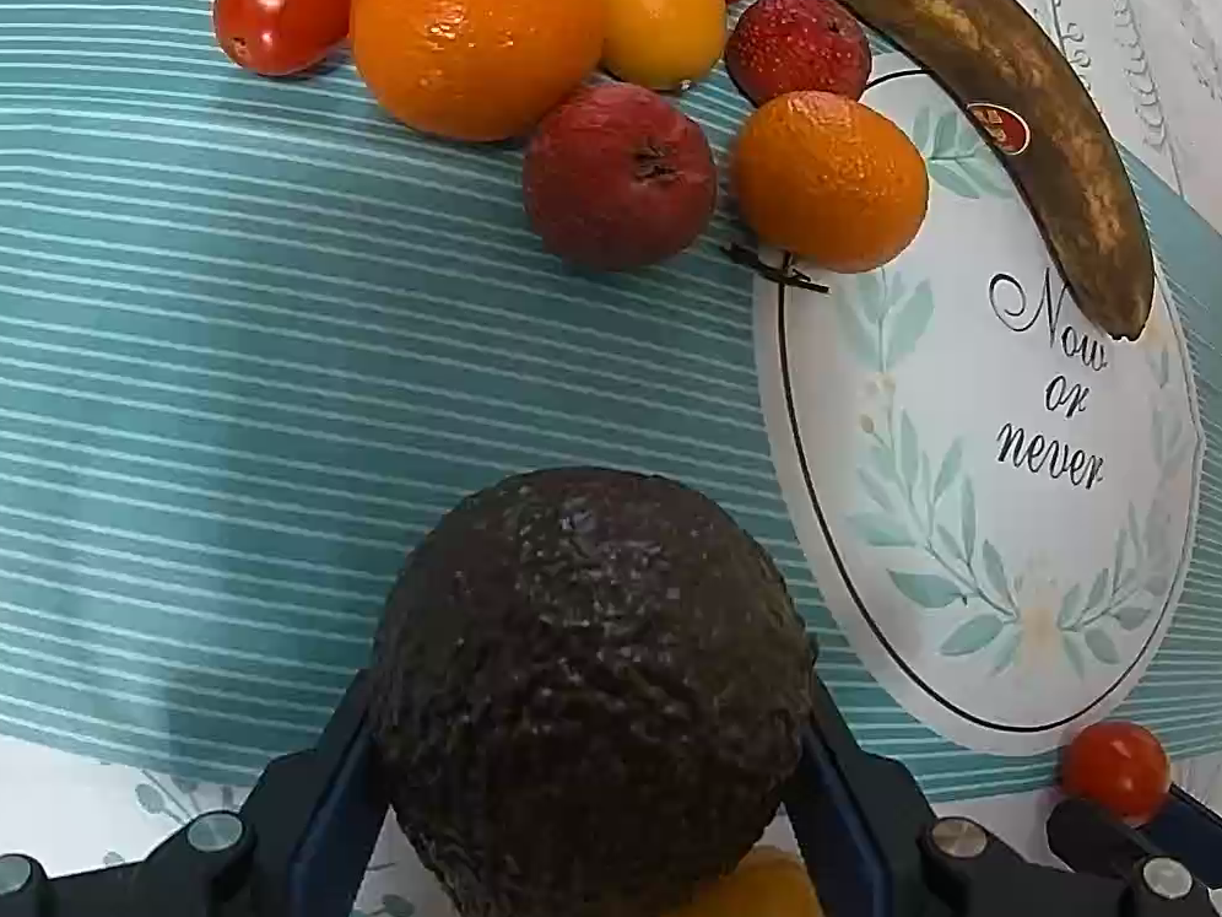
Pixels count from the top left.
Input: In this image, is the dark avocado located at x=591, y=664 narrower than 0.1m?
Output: yes
